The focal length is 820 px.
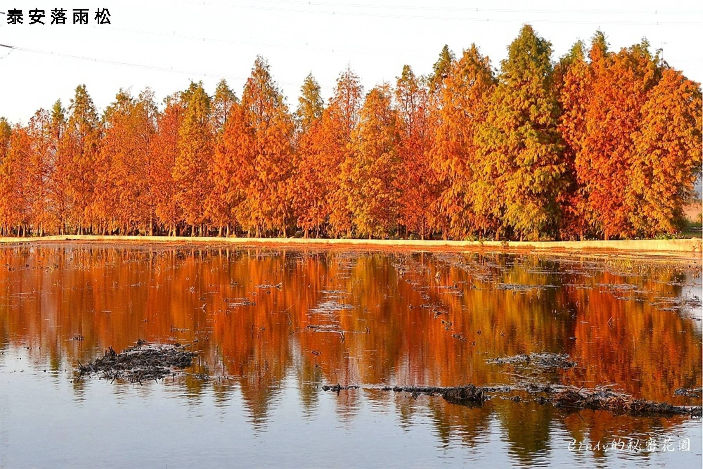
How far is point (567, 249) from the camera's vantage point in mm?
56594

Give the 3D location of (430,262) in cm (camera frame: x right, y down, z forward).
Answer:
(469, 163, 4838)

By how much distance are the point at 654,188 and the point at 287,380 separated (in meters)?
45.7

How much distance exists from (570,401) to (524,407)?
0.85 m

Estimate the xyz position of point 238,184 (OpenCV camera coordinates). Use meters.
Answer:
(-11.02, -4.85, 79.88)

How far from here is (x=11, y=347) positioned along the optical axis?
20.8 meters

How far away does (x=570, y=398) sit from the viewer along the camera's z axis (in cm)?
1459

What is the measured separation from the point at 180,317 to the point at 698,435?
1698 cm

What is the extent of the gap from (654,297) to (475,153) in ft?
118

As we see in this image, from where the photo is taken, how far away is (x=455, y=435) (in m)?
13.0

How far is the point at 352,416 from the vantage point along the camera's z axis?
14273 millimetres

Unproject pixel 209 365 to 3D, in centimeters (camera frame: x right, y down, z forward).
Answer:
(-318, 293, 1833)

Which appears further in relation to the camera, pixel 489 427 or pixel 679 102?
pixel 679 102

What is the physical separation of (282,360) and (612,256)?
36.6 meters

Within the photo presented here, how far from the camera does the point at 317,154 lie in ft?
248

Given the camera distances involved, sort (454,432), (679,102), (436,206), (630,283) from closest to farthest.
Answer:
1. (454,432)
2. (630,283)
3. (679,102)
4. (436,206)

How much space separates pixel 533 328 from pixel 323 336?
6121 mm

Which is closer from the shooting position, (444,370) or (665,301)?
(444,370)

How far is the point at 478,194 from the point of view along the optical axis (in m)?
63.2

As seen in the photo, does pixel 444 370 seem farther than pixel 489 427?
Yes

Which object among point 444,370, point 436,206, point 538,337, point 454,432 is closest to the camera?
point 454,432

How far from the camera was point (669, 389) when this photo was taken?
15.6m

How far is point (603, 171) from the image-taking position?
5881 cm
